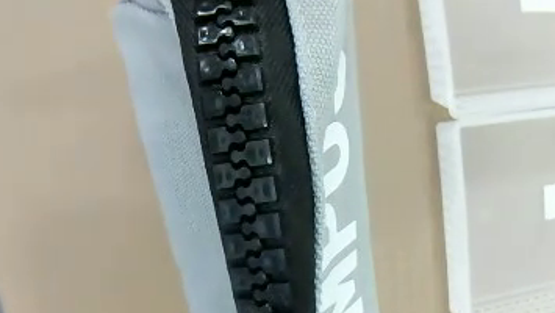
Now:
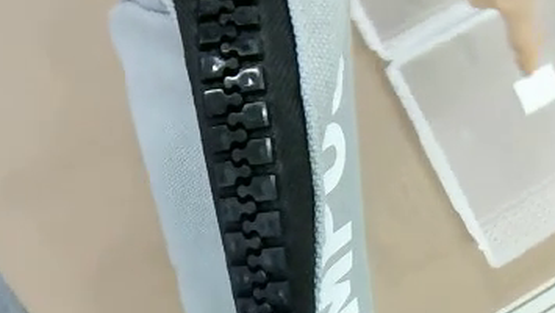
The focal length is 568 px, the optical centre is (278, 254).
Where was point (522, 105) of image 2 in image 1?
[545, 209]
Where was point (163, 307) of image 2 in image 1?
[122, 269]
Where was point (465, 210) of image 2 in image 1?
[465, 287]
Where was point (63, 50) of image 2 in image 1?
out of view
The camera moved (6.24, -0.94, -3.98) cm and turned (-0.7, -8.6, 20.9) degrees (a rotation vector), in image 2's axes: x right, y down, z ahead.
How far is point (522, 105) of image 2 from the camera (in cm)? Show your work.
Same point in image 1: (545, 209)
Lens distortion: too large to triangulate
Depth ≈ 52.6 cm
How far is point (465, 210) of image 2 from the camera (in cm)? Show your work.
Same point in image 1: (465, 287)
Lens distortion: too large to triangulate
Depth ≈ 48.5 cm
